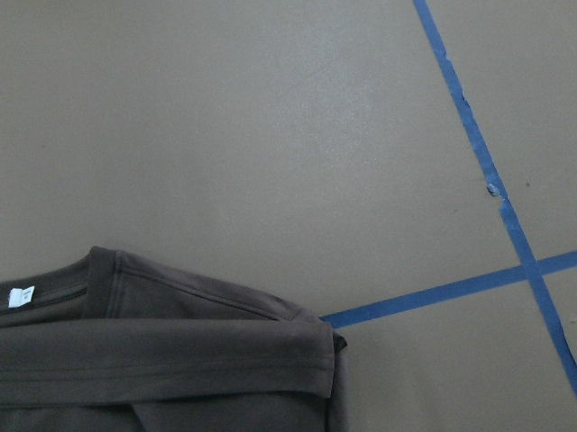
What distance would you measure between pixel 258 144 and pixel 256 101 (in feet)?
0.125

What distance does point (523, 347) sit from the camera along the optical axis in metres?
0.266

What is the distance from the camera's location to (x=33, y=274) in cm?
30.3

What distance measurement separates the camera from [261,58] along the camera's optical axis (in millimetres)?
344

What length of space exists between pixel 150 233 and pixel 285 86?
6.13 inches

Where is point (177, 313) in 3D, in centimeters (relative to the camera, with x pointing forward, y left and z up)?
(28.7, 7.7, -6.8)

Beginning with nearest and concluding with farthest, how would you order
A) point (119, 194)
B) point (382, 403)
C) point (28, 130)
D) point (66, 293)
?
point (382, 403) < point (66, 293) < point (119, 194) < point (28, 130)

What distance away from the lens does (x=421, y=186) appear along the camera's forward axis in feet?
0.992

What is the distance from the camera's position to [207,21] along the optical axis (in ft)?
1.178

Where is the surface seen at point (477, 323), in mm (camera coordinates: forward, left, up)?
(272, -123, -71)

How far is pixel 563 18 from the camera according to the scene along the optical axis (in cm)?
33.6

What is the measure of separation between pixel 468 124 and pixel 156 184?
0.788 ft

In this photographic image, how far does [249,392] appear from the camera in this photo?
269 mm

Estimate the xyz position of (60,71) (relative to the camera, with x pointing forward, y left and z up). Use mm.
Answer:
(354, 195, 122)

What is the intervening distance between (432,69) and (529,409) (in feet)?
0.817

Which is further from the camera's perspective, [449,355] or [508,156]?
[508,156]

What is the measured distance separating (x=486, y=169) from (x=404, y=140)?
0.062 m

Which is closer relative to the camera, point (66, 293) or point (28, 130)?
point (66, 293)

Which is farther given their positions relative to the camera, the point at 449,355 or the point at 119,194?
the point at 119,194

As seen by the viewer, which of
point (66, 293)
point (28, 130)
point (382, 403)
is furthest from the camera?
point (28, 130)

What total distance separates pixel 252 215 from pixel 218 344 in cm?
9.2

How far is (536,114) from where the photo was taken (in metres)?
0.312

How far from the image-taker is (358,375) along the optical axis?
26.8cm
